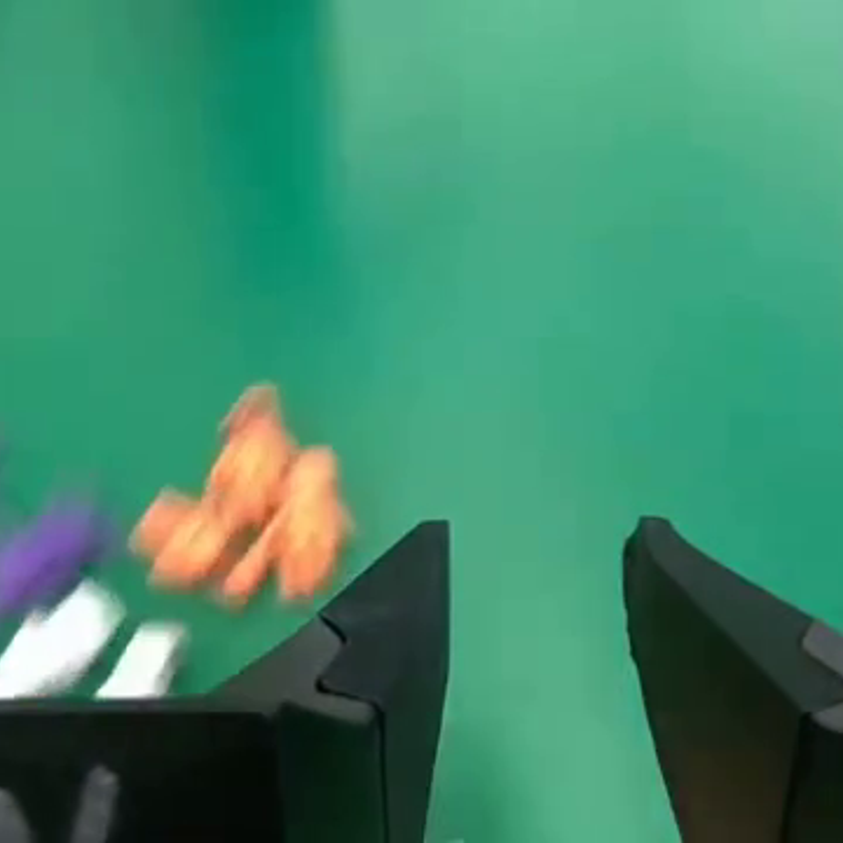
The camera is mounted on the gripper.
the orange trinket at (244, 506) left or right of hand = Left.
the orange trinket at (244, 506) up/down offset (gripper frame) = 38 mm down.
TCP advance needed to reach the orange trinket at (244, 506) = 89 mm.
